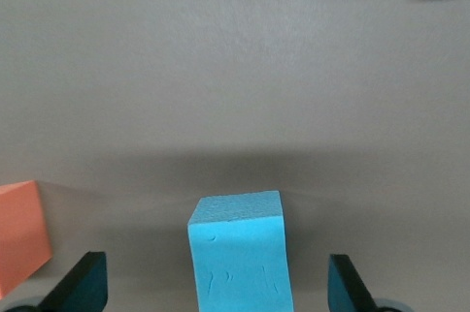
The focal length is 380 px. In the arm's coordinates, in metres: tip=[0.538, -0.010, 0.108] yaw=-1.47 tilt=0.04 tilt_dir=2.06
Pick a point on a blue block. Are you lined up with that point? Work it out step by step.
Blue block: at (236, 232)
Going straight down, the gripper lands at: (229, 209)
Error right in the picture: about 0.004 m
Error up in the picture: about -0.009 m
Picture right, in the arm's axes = (cos(yaw), sin(yaw)) = (cos(-1.47), sin(-1.47)) = (0.101, -0.995)
Picture up, in the arm's axes = (-sin(yaw), cos(yaw)) = (0.995, 0.101)
Move = error right * picture right + error up * picture up = 0.004 * (0.101, -0.995) + (-0.009) * (0.995, 0.101) = (-0.009, -0.005) m
Goal = tip + move = (0.538, -0.010) + (-0.009, -0.005) = (0.529, -0.015) m
Distance to move = sqrt((-0.009)^2 + (-0.005)^2) = 0.010 m
Lined up (within 0.02 m)? 0.010 < 0.02, so yes
